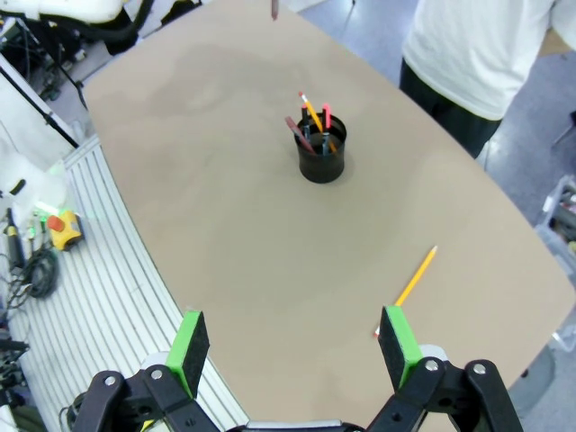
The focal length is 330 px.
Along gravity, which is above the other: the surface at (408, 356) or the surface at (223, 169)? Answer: the surface at (408, 356)
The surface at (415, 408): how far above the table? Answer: 42.9 cm
